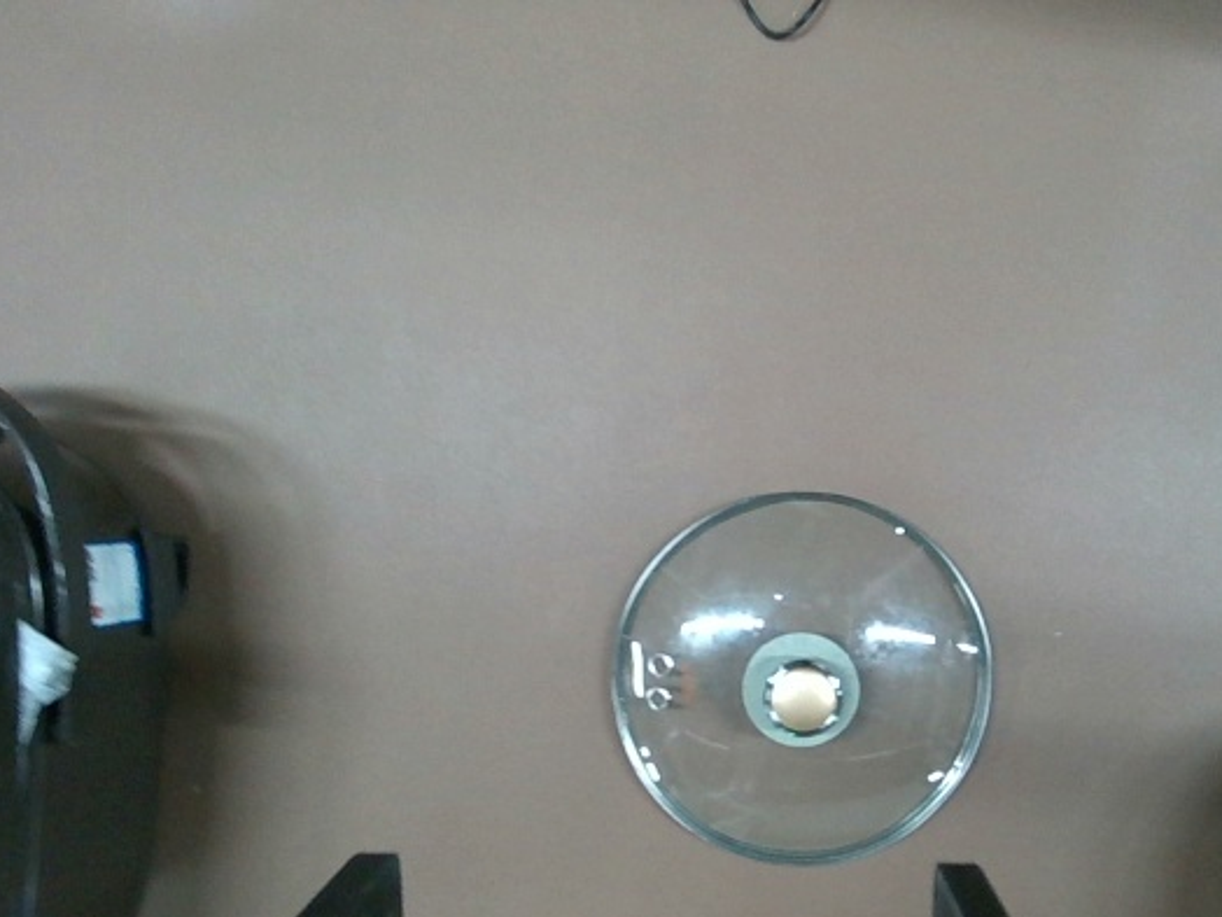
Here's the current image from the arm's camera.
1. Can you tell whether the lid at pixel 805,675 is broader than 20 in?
No
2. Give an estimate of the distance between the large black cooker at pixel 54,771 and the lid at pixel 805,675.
Straight line: 15.7 in.
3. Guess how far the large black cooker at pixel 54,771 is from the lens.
It's about 18.1 in away.
